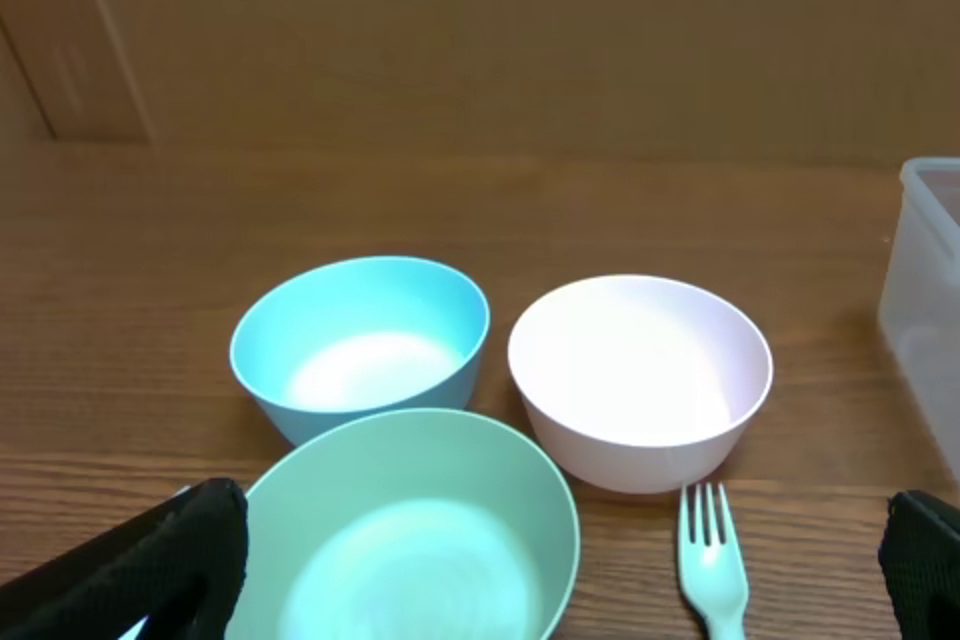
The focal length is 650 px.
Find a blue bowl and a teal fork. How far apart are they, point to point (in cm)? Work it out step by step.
Blue bowl: pixel (357, 343), depth ≈ 36.0 cm
Teal fork: pixel (713, 569), depth ≈ 24.6 cm
Difference in the image plane ≈ 18.8 cm
Depth difference = 36.0 − 24.6 = 11.4 cm
Straight-line distance = √(difference in the image plane² + depth difference²) = √(18.8² + 11.4²) = 22.0 cm
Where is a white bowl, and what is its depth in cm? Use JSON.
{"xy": [641, 361], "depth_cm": 34.4}
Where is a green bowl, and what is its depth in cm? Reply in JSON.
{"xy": [415, 533], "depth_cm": 26.2}
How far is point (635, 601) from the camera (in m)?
0.24
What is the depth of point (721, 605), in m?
0.23
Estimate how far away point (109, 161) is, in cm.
58.4
